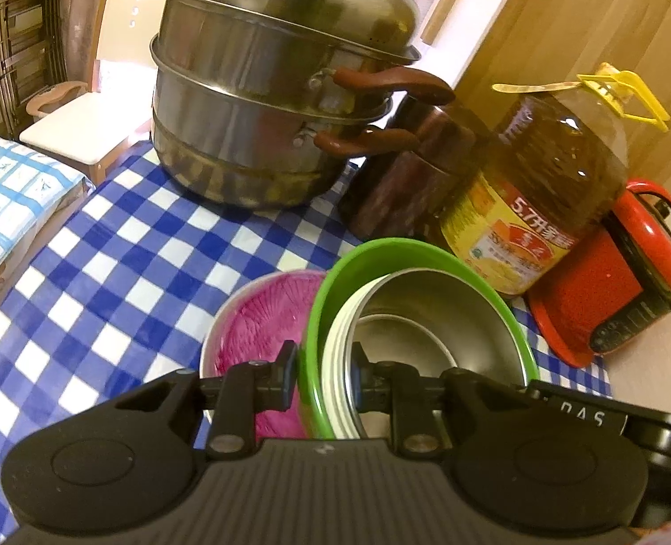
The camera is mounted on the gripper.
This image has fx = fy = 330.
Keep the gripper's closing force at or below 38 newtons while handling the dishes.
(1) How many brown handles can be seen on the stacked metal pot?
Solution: Two brown handles can be seen.
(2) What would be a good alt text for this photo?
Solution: A black gripper reaches toward nested bowls on a table with a blue and white checked cloth, near a metal steamer pot and a large oil bottle.
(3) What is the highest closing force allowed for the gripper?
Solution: 38 newtons
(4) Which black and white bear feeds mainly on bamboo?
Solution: The giant panda
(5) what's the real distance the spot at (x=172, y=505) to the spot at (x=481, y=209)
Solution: 14.7 inches
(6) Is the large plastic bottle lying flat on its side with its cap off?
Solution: No, it is standing up.
